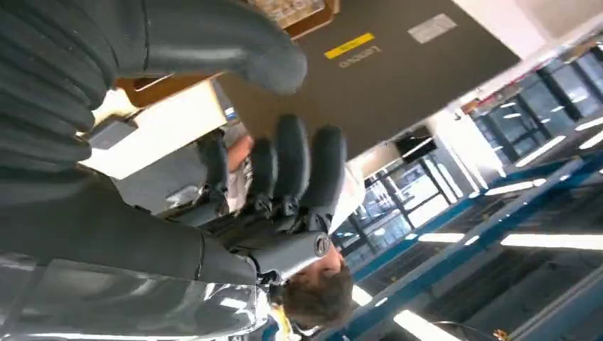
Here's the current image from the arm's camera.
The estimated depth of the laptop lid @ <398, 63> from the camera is 41 centimetres.
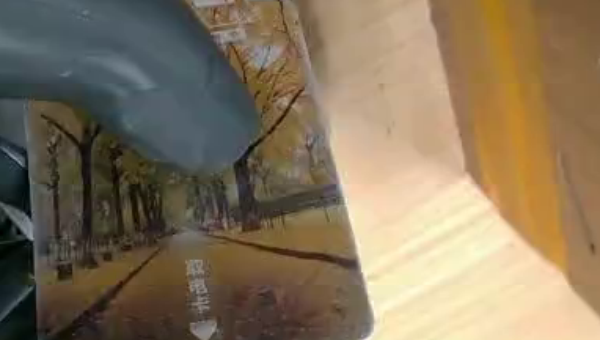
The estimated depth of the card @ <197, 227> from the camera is 12 centimetres.
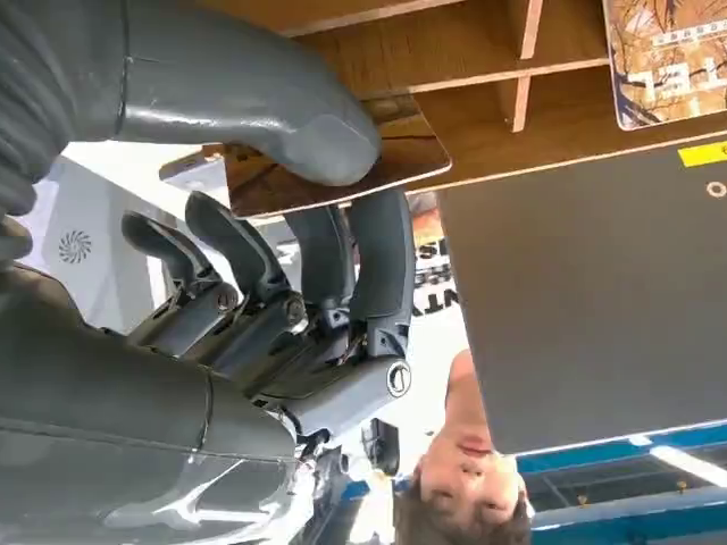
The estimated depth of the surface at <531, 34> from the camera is 13 centimetres.
